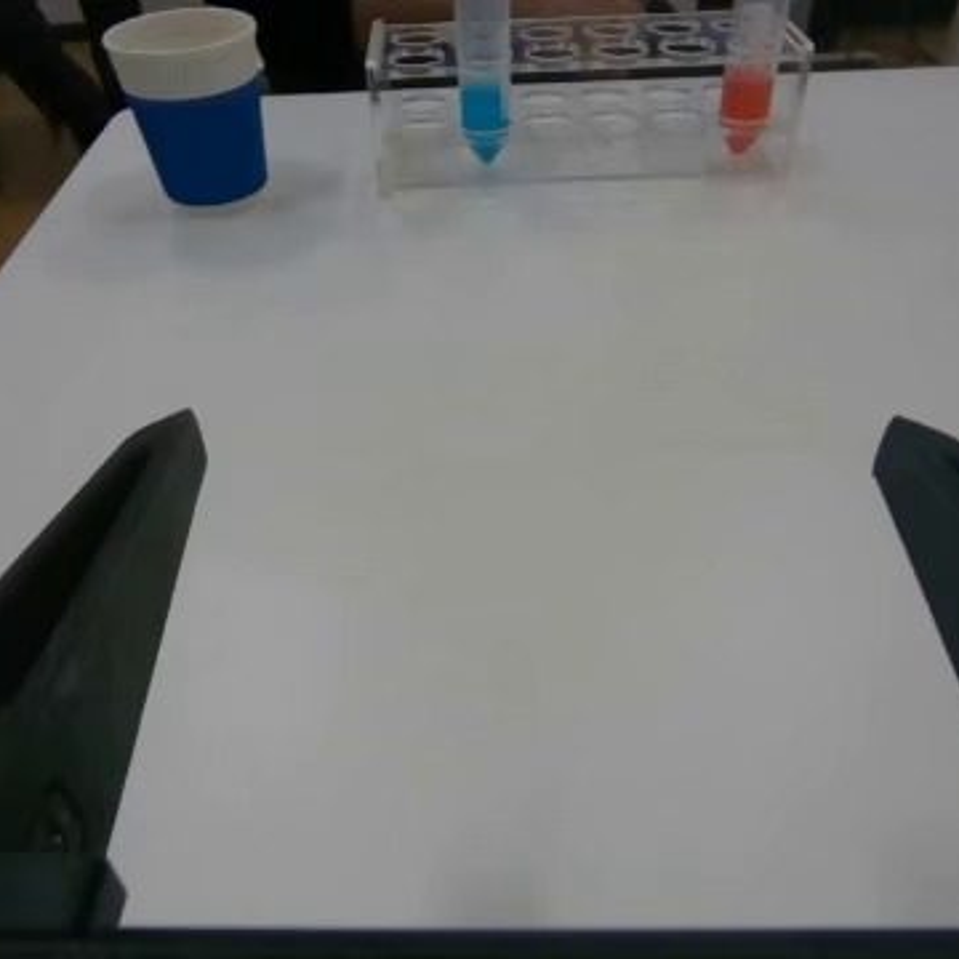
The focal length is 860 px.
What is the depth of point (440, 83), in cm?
47.5
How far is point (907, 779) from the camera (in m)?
0.229
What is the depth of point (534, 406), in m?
0.348
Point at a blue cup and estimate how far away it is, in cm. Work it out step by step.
Position in the image: (182, 51)
Edge pixels: (134, 117), (260, 97)
Size in pixels = √((260 − 134)² + (117 − 97)²) = 128 px
True size ≈ 6.5 cm
Distance from the camera = focal length × true size ÷ size in pixels = 860 × 6.5 ÷ 128 = 43.7 cm
